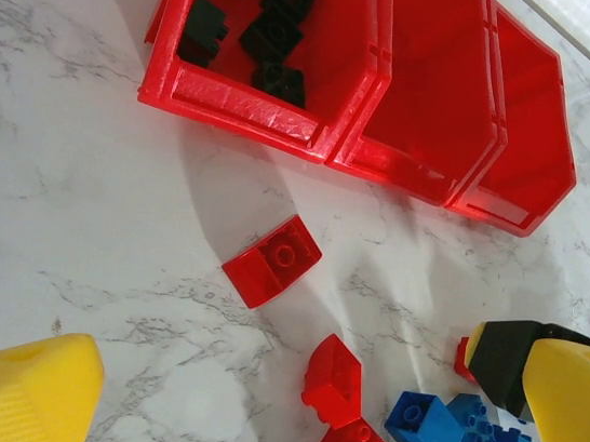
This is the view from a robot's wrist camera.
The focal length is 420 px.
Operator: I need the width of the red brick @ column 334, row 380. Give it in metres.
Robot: I'd estimate 0.037 m.
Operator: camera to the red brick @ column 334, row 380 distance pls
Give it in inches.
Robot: The camera is 9.9 in from the red brick @ column 334, row 380.
